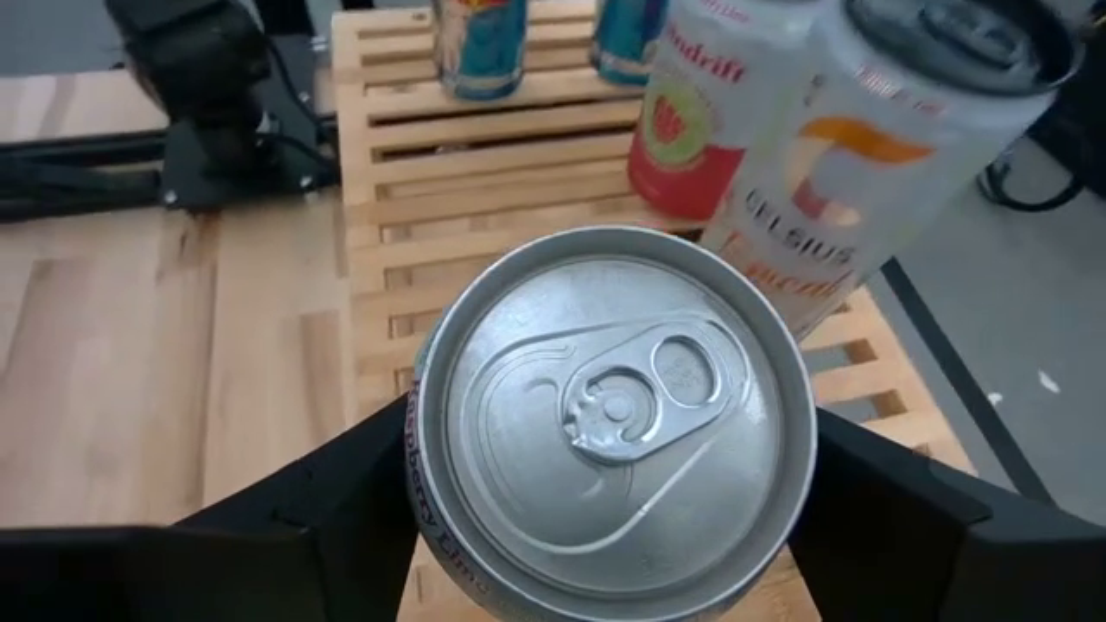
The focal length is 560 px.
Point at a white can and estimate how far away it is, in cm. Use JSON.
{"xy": [939, 71], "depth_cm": 12.2}
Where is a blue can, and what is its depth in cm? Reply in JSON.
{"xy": [489, 49], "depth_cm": 29.8}
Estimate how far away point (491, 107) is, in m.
0.326
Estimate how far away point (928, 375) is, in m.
1.440
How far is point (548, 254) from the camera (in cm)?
8.7
